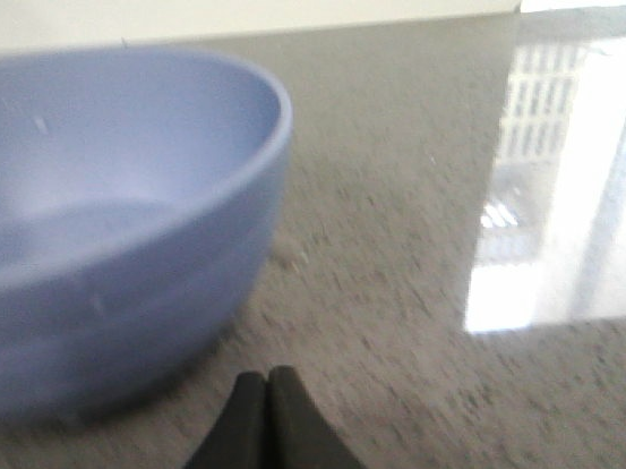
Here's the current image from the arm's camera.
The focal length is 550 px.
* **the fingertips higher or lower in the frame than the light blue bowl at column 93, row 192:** lower
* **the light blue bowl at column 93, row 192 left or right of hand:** left
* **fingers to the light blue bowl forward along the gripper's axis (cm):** 13
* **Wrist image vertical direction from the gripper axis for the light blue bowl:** up
